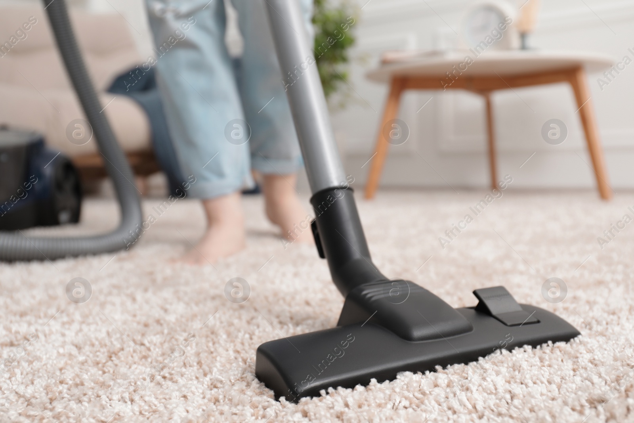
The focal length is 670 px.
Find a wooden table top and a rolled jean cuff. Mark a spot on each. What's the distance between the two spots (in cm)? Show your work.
Wooden table top: pixel (487, 63), depth: about 206.8 cm
Rolled jean cuff: pixel (218, 188), depth: about 142.8 cm
Offset across the image: about 84.0 cm
Depth offset = 206.8 - 142.8 = 64.0 cm
Straight-line distance = sqrt(offset across the image^2 + depth offset^2) = sqrt(84.0^2 + 64.0^2) = 105.6 cm
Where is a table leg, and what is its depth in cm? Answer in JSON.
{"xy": [590, 131], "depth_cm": 214.0}
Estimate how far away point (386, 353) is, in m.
0.87
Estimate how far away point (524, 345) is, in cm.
90.8
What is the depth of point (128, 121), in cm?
240.6
